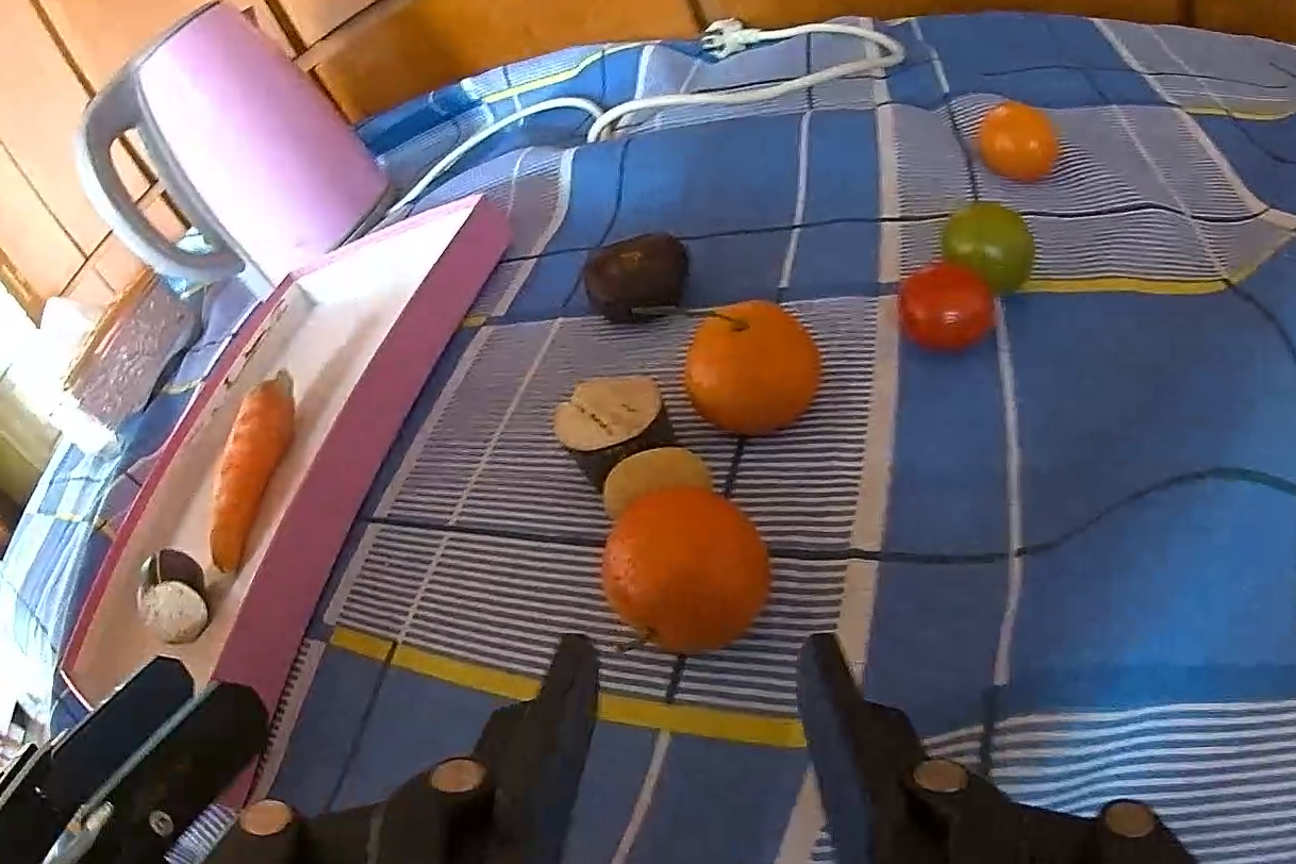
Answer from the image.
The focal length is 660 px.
- If I crop a thin strip at a time from the left side, which of the orange carrot or the large orange at (684, 557) stays in the picture longer?
- The large orange.
- Would the orange carrot be on the right or left hand side of a person facing the camera head-on?
- Right.
- If a depth map placed the orange carrot at the distance where the large orange at (684, 557) really is, would the mapped distance for the orange carrot be too low or too high?
- Too low.
- Suppose a sound pulse were emitted from the camera. Which would it hit later, the large orange at (684, 557) or the orange carrot?
- The orange carrot.
